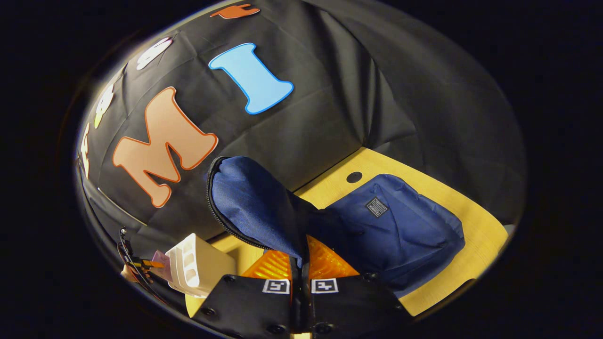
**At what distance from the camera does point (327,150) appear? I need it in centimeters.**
~48cm

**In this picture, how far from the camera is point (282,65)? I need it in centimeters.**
~32cm

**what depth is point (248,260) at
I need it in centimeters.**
~41cm

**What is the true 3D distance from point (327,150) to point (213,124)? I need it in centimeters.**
~36cm

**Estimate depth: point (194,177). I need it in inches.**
~14in

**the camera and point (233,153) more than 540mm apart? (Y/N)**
N

